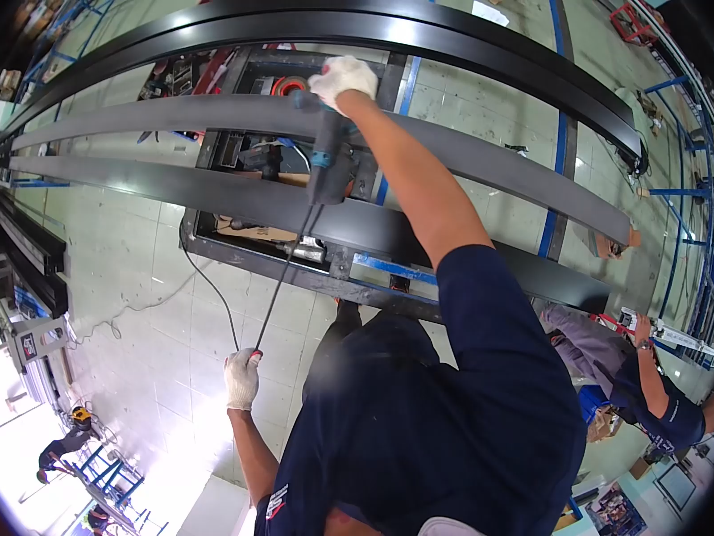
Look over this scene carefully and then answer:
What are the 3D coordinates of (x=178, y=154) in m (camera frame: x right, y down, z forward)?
(-1.119, -0.709, 1.350)

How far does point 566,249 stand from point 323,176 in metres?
1.585

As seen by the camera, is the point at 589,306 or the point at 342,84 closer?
the point at 342,84

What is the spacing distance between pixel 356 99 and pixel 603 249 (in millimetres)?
1820

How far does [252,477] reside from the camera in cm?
38.9

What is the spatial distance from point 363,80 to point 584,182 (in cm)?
177.9

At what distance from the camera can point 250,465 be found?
40.5 cm

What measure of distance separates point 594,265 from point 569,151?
4.451 feet

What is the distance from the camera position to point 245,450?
431 mm

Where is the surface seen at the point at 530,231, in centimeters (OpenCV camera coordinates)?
(102.3, -21.0, 137.4)

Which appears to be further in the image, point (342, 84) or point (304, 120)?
point (304, 120)

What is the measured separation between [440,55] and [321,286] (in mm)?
710

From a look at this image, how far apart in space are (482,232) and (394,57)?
0.601 meters

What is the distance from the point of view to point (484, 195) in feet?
4.522

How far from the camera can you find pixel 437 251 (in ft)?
1.004

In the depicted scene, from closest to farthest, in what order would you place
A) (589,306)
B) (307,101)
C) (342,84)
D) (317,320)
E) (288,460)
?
(288,460), (342,84), (307,101), (589,306), (317,320)

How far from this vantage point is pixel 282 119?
1.844ft

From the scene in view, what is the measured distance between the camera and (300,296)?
4.850 feet

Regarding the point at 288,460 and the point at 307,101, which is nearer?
the point at 288,460

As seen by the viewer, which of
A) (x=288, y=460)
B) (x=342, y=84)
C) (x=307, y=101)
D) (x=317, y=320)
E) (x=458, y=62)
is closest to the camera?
(x=288, y=460)

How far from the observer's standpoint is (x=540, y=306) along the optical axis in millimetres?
687

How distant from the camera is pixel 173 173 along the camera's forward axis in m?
0.599

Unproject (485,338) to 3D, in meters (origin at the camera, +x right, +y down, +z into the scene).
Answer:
(0.115, 0.064, 0.222)
